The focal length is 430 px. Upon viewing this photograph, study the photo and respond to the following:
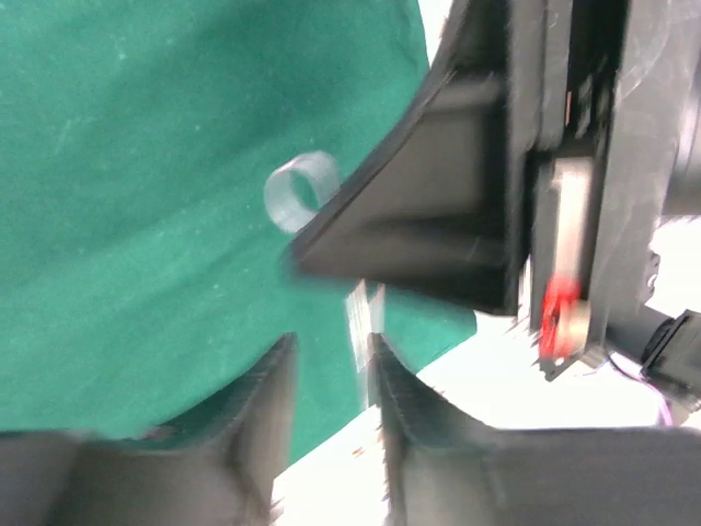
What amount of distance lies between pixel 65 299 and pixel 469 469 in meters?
0.21

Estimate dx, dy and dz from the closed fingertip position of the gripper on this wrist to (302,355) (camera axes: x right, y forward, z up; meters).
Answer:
(-0.028, 0.135, -0.034)

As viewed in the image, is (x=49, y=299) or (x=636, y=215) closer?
(x=636, y=215)

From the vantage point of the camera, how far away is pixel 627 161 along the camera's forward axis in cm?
7.8

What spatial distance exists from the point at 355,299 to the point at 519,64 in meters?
0.22

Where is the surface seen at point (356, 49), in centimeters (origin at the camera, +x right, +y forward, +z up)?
(-0.1, 21.9, 11.2)

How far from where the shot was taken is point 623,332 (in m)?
0.44

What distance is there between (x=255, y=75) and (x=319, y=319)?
149 mm

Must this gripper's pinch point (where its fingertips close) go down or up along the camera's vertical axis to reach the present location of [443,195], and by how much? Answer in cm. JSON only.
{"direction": "up", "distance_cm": 4.4}

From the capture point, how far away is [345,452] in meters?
0.35

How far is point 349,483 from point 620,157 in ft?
1.20

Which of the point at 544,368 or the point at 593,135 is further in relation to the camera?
the point at 544,368

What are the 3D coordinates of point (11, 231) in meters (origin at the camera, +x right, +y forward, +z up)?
(-0.143, 0.174, 0.014)

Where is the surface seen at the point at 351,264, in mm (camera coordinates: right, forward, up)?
(-2, 144, 1)

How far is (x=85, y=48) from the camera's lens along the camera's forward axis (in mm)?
163

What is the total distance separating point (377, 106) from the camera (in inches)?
9.37

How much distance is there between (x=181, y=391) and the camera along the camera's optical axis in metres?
0.25

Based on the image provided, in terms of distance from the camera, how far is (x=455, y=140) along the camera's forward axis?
0.350ft

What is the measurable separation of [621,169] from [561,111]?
1.6 cm

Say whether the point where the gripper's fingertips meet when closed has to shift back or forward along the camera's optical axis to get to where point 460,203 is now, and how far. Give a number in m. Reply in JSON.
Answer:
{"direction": "back", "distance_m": 0.032}

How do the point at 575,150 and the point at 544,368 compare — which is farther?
the point at 544,368

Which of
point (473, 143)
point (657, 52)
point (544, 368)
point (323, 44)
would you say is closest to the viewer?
point (657, 52)

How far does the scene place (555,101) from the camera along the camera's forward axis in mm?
82

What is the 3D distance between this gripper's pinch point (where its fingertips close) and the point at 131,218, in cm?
11.7

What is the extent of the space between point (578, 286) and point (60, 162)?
195mm

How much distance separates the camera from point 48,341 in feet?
0.65

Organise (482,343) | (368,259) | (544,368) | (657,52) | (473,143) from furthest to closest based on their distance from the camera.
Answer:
(544,368), (482,343), (368,259), (473,143), (657,52)
